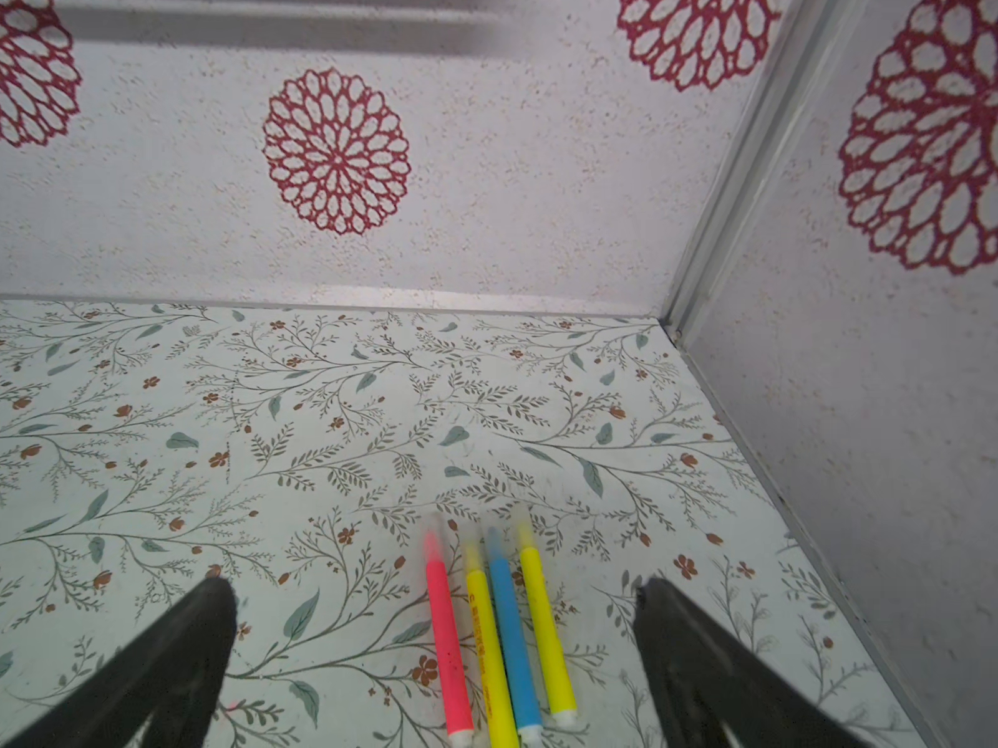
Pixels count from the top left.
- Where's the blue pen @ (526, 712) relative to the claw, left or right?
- The lateral correction needed for the blue pen @ (526, 712) is to the right.
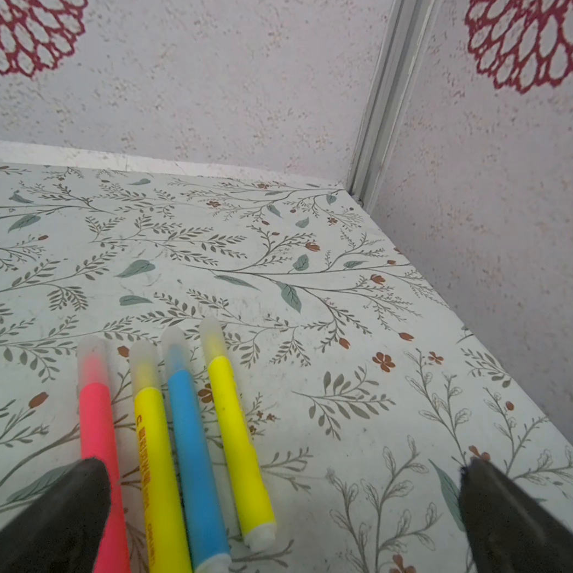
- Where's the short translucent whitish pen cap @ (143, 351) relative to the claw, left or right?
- The lateral correction needed for the short translucent whitish pen cap @ (143, 351) is to the left.
